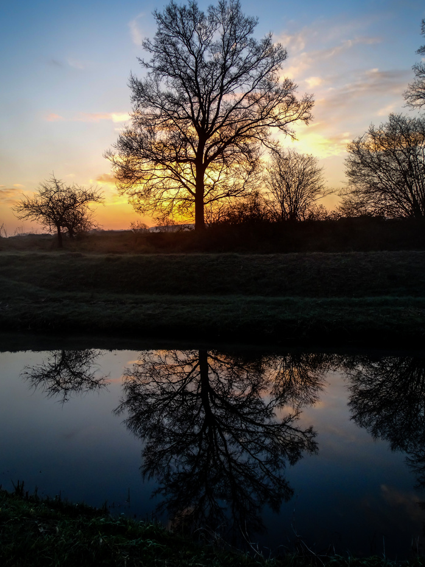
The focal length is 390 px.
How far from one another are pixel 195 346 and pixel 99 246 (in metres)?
15.4

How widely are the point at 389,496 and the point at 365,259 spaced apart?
13127 mm

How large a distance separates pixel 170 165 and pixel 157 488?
2046cm

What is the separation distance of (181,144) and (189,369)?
16974mm

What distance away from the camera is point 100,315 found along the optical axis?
12.9m

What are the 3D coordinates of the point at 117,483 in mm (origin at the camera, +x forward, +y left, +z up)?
(4628, 1106, -2341)

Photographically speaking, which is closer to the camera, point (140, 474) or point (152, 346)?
point (140, 474)

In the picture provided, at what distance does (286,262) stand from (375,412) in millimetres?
10662

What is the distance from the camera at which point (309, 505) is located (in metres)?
4.16

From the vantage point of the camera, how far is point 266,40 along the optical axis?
878 inches

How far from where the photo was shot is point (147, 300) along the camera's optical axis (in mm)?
14373

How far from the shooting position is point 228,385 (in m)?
7.73

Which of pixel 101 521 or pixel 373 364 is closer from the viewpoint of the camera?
pixel 101 521

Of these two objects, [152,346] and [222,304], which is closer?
[152,346]

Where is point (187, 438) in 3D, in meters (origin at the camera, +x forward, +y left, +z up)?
(5.73, 0.37, -2.25)

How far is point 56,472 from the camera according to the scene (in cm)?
488

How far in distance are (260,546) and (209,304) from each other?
32.6 ft

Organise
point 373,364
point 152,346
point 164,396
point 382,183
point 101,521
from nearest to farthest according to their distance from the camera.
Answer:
point 101,521 → point 164,396 → point 373,364 → point 152,346 → point 382,183

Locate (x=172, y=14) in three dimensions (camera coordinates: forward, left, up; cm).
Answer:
(2200, 231, 1557)

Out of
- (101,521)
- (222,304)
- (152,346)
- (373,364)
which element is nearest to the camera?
(101,521)

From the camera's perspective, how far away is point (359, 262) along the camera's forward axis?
15847 mm

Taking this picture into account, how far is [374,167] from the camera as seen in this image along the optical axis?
27098 millimetres

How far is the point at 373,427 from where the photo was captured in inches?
233
